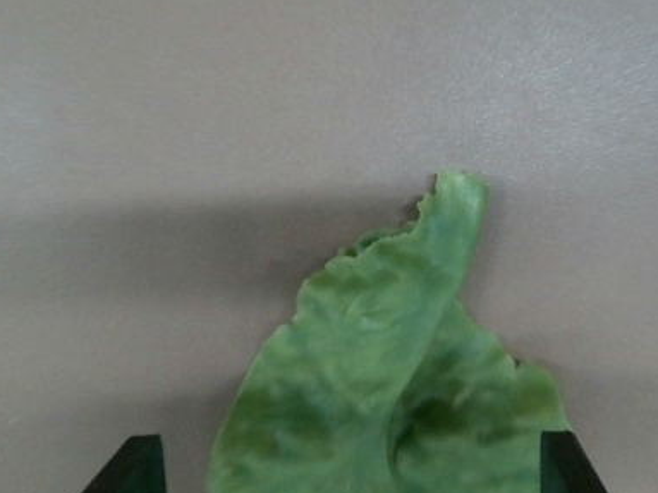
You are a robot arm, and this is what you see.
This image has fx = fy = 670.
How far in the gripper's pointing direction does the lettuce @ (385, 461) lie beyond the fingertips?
About 0.026m

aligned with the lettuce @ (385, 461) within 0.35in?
No

